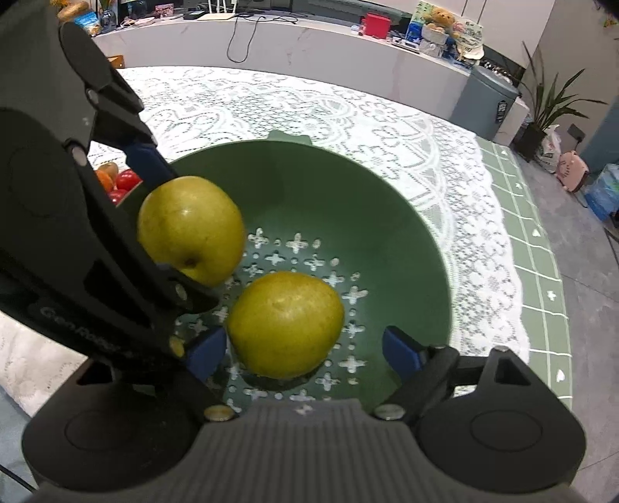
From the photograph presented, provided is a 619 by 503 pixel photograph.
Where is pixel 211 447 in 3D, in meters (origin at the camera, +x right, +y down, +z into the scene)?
(-0.017, 0.035, 0.043)

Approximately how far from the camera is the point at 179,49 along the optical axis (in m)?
1.238

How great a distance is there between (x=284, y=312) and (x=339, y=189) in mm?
106

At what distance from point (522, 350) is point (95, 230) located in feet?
1.061

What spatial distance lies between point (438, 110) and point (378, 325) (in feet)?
4.968

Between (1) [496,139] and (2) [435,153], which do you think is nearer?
(2) [435,153]

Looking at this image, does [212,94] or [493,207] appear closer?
[493,207]

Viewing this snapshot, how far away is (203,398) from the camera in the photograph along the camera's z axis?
0.061m

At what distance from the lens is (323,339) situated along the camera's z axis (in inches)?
5.24

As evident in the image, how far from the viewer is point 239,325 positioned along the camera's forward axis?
0.433 feet

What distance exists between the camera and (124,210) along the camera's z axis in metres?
0.147

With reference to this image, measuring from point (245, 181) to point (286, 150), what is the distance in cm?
3.7

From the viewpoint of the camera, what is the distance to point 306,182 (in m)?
0.203

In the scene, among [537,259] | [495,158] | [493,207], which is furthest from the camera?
[495,158]

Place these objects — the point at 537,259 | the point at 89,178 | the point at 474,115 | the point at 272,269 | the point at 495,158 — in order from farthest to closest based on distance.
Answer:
the point at 474,115
the point at 495,158
the point at 537,259
the point at 272,269
the point at 89,178

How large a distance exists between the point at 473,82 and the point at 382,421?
1451 millimetres

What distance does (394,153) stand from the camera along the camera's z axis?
0.340 meters

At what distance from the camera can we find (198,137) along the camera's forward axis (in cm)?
31.2

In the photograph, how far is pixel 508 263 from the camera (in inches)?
10.55

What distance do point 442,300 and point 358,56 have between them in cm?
146.0

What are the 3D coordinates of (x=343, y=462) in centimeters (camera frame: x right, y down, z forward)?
(0.7, 3.5, 4.1)

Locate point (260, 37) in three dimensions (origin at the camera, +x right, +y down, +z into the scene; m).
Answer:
(-0.229, -1.149, 1.156)

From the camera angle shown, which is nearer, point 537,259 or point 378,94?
point 537,259
